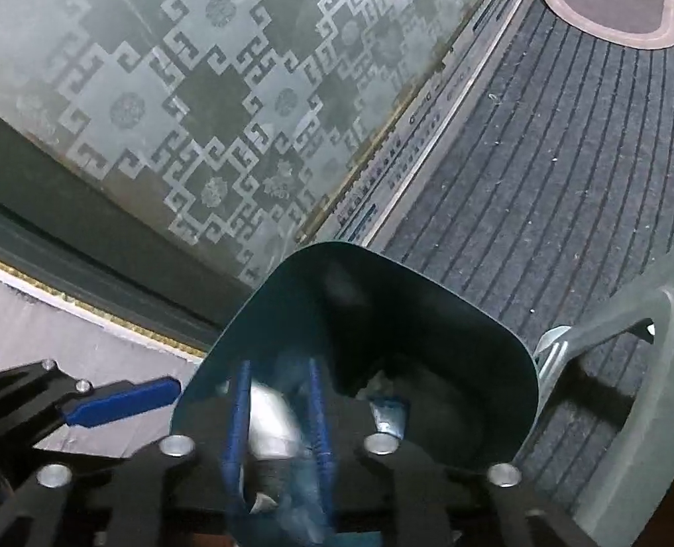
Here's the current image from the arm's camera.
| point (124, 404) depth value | 17 centimetres |
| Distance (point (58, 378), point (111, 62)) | 21 centimetres |
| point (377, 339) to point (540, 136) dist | 44 centimetres |
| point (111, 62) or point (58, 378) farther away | point (111, 62) |
